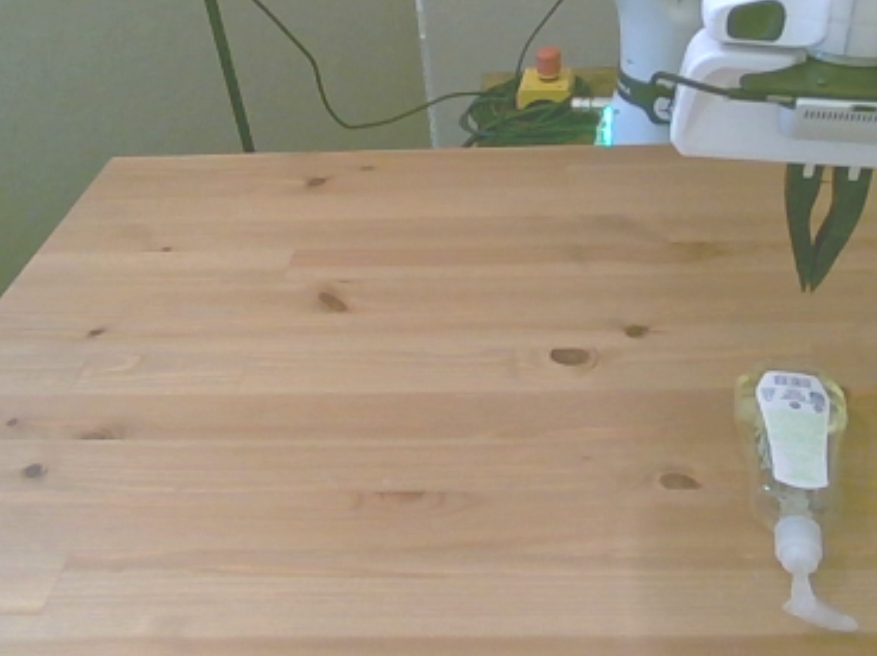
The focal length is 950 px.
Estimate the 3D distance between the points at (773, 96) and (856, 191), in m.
0.085
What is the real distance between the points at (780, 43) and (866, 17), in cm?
4.6
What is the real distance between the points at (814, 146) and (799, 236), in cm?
6.8
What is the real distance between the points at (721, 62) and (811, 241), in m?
0.141
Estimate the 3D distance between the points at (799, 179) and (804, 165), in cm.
1.0
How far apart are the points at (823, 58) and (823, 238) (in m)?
0.128
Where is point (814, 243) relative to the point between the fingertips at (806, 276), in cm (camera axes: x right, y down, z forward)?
-0.3, -2.3, -2.6
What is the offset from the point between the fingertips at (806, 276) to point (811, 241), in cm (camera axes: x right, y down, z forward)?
-0.5, -2.5, -2.7
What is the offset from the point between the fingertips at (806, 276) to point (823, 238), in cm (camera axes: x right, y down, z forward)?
0.2, -2.6, -2.9
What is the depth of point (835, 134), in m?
0.560
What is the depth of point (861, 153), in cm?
56.4
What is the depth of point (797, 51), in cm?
53.4
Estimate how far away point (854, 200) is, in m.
0.588
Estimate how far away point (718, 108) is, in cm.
56.3
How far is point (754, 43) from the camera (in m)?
0.526
